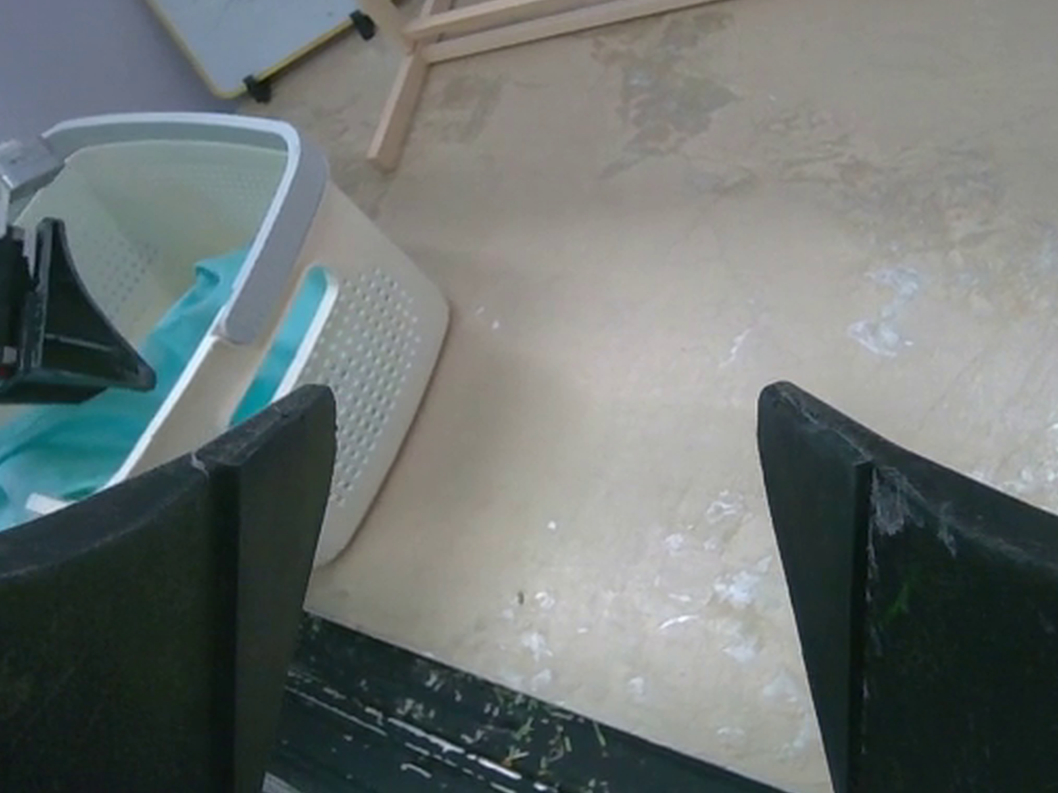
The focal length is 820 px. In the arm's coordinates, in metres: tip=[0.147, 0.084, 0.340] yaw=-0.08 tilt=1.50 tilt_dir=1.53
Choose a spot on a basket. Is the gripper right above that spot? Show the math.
Basket: pixel (299, 199)
Where the gripper would land: (872, 683)
Gap right in the image ≈ -0.235 m
Gap up in the image ≈ 0.251 m
Image right, in the arm's axes = (cos(yaw), sin(yaw)) = (cos(-0.08), sin(-0.08)) = (0.997, -0.080)
Image up, in the arm's axes = (-sin(yaw), cos(yaw)) = (0.080, 0.997)
Move = gap right · image right + gap up · image up = -0.235 · (0.997, -0.080) + 0.251 · (0.080, 0.997) = (-0.214, 0.269) m
New position = tip + move = (0.147, 0.084) + (-0.214, 0.269) = (-0.067, 0.353) m
Length of the move = √((-0.214)² + 0.269²) = 0.344 m
Lined up (within 0.02 m)? 0.344 ≥ 0.02, so no
